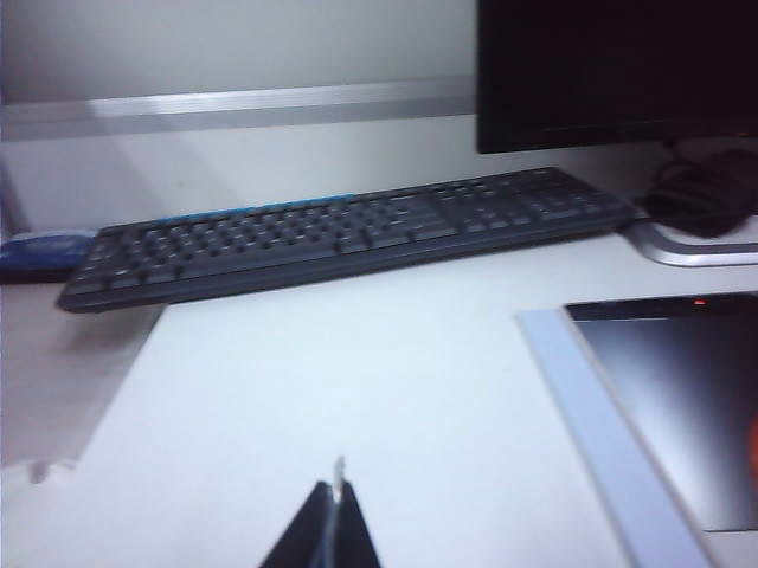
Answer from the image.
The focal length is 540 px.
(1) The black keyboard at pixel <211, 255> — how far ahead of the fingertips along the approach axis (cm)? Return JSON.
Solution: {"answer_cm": 29.7}
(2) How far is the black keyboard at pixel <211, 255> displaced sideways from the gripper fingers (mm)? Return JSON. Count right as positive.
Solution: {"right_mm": -127}
